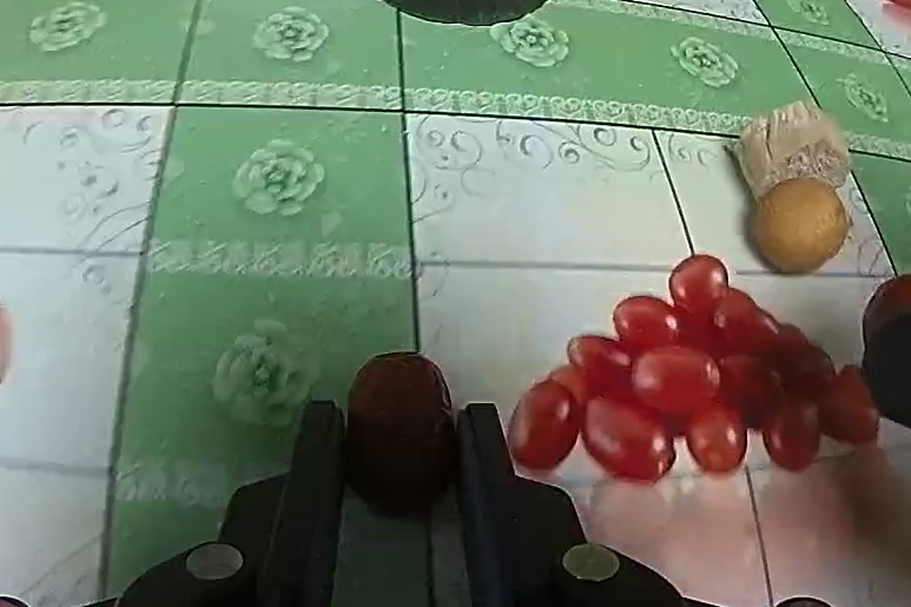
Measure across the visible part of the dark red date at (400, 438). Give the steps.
Physical span ≈ 2.9 cm
Edges: (400, 353), (400, 515)
Span in the image = 515 - 353 = 162 px
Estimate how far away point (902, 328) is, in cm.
8.7
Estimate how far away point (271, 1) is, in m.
0.20
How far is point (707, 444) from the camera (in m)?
0.14
